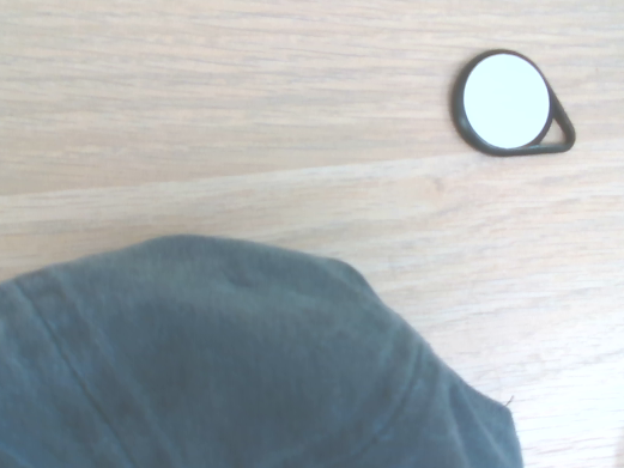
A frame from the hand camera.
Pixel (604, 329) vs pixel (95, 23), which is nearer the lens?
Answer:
Pixel (95, 23).
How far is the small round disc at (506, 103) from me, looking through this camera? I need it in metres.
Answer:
~0.235 m.
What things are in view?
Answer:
A dark fabric item that looks like a cap, a round tag with a loop, and a wooden surface.
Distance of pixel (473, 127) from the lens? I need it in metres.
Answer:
~0.232 m.
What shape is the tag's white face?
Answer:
The white face of the tag is round.
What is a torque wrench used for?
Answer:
It tightens a nut or bolt to a set torque.
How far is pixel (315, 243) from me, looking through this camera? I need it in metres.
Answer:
~0.221 m.
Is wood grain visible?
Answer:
Yes, on the surface.
